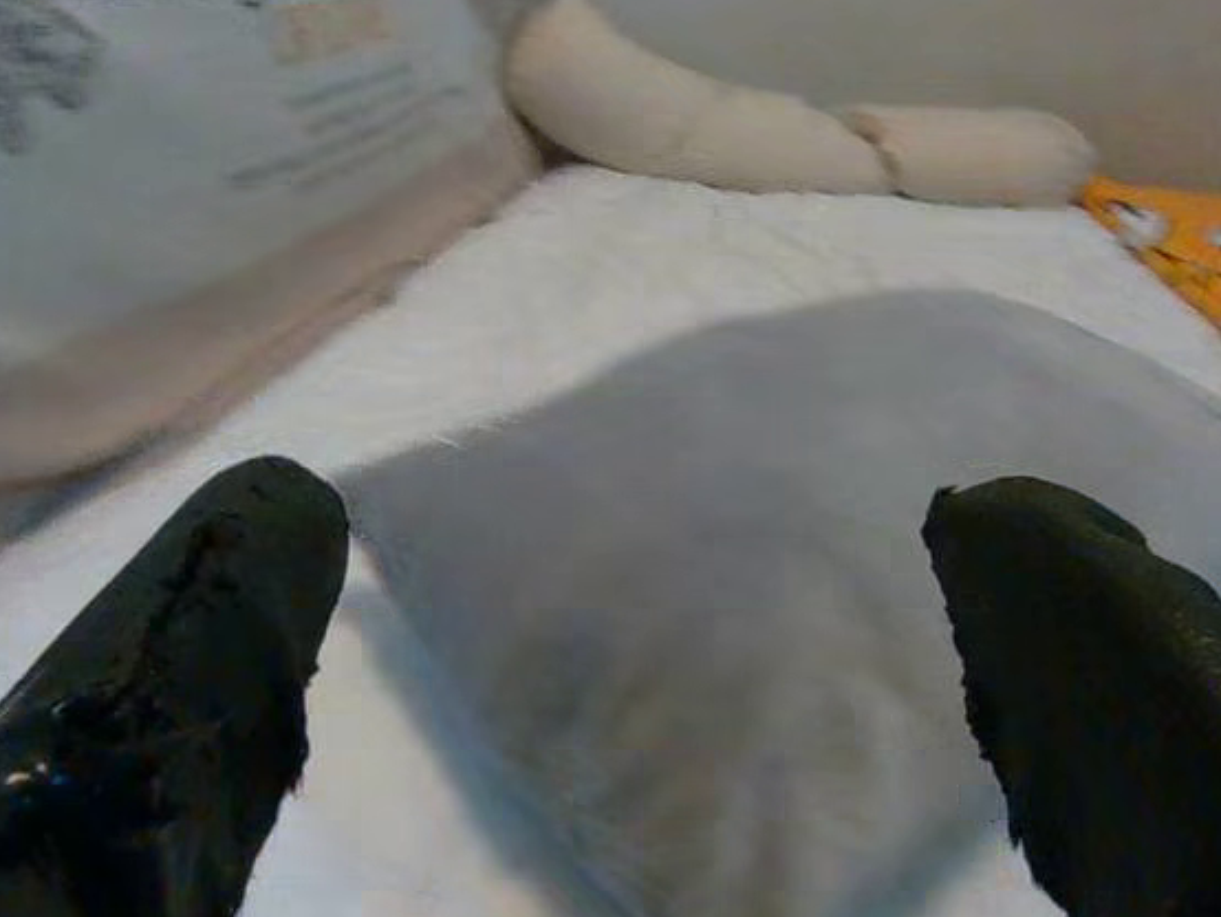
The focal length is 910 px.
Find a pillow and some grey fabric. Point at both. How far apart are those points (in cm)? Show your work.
Pillow: pixel (1045, 146), depth: about 104.6 cm
Grey fabric: pixel (664, 574), depth: about 26.2 cm
Offset across the image: about 65.2 cm
Depth offset = 104.6 - 26.2 = 78.4 cm
Straight-line distance = sqrt(offset across the image^2 + depth offset^2) = sqrt(65.2^2 + 78.4^2) = 102.0 cm
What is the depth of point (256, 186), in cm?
64.4
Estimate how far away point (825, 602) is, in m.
0.251
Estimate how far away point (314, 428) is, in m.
0.564
